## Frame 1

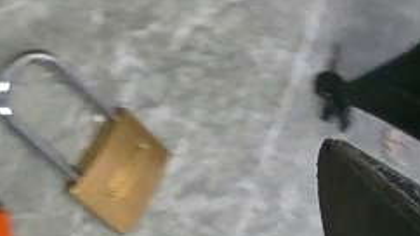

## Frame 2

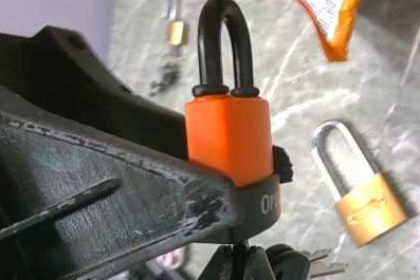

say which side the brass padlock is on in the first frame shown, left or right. left
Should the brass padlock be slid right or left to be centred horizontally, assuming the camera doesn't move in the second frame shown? left
